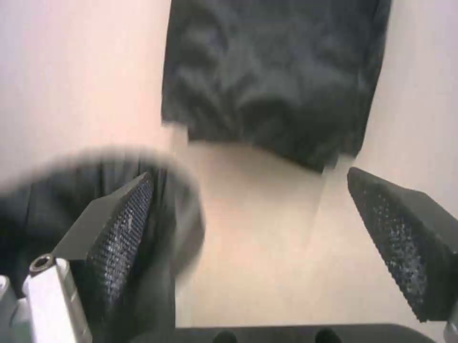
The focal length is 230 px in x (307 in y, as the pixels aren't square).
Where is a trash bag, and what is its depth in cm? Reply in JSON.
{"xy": [274, 75], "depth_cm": 35.2}
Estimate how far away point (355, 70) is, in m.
0.33
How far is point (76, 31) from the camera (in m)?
0.52
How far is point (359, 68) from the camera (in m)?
0.33
